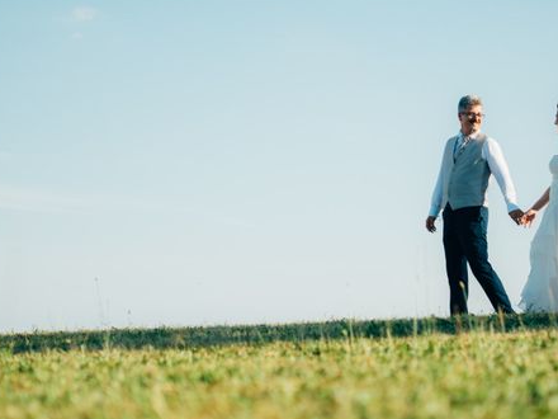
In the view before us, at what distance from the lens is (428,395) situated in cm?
531

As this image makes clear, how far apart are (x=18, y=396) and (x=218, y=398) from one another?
158cm

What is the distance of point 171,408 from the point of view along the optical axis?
5.17m

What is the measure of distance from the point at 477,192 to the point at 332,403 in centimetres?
848

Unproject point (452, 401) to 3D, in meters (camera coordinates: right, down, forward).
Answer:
(0.97, 1.08, 5.21)

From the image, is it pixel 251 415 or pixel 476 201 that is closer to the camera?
pixel 251 415

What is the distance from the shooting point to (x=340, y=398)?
5.23 meters

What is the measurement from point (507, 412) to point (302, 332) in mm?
6903

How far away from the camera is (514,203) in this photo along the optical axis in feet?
43.9

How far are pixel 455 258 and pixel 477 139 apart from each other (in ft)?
5.83

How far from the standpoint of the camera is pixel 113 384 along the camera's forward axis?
6599 mm

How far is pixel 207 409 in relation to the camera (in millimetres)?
4996

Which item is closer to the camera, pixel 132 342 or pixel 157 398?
pixel 157 398

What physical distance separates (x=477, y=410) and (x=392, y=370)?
1928 mm

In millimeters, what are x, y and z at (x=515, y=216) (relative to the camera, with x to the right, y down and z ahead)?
(3477, 105, 13496)

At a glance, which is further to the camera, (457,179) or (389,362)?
(457,179)

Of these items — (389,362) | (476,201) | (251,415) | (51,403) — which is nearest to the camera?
(251,415)

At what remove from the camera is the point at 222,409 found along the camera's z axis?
494cm

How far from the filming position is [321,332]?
444 inches

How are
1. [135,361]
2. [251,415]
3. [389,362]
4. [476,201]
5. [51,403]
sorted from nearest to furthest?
[251,415] → [51,403] → [389,362] → [135,361] → [476,201]

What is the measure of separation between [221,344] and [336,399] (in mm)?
5434

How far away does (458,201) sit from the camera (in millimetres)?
13321

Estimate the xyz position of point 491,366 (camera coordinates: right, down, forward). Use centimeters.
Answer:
(158, 117, 687)
